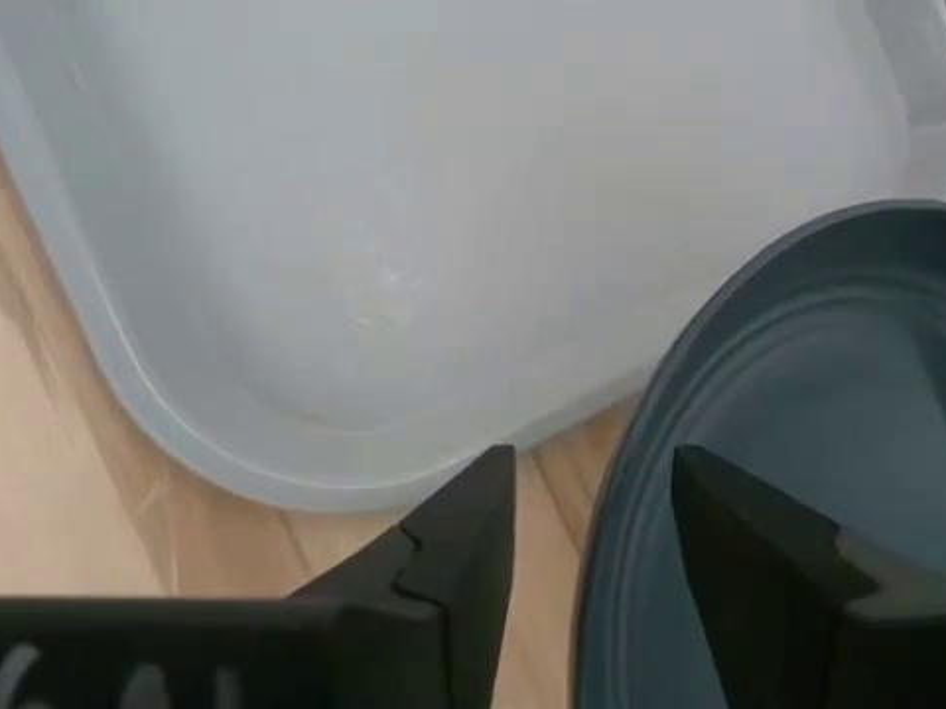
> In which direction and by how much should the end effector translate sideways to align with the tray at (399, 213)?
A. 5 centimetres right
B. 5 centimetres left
B. 5 centimetres left
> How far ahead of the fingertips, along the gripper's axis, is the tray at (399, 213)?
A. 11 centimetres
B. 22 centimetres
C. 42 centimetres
A. 11 centimetres
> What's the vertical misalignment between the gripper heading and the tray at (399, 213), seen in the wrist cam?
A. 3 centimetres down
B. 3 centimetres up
B. 3 centimetres up
